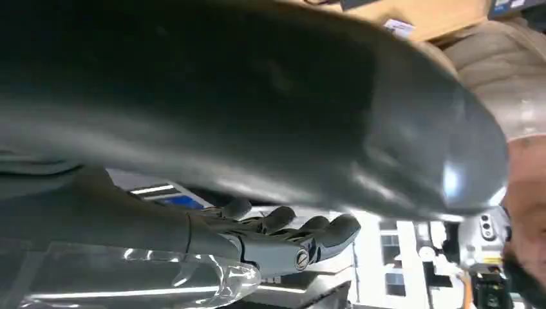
What's the range from the camera to point (531, 167) in mm? No need to be exact. Reply in plain English. I'd say 646 mm.
At what distance from the camera does point (503, 84) appear in mm? No need to be exact. Reply in plain English. The depth is 671 mm.
What's the camera's distance to point (501, 68) in mm? No need to be exact. Reply in plain English. It's 678 mm away.
Are the camera and point (532, 138) separated by more than 300 mm? Write 1 for yes and 0 for no. 1
Give me the range from the camera to point (429, 17). [mm] No need to be exact. Reply in plain English. It's about 479 mm away.
